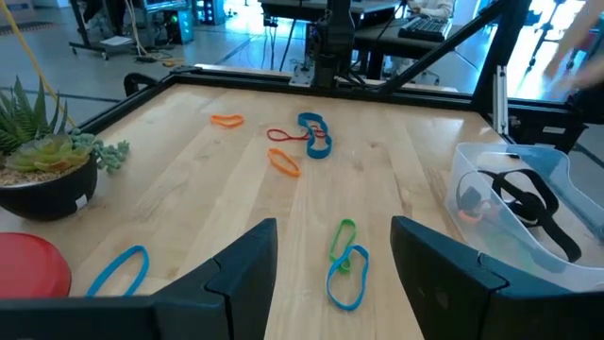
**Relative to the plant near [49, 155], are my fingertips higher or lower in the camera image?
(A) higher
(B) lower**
B

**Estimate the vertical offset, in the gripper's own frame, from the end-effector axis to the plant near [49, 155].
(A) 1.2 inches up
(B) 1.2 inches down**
B

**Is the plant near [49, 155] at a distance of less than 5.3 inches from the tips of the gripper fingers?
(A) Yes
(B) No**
B

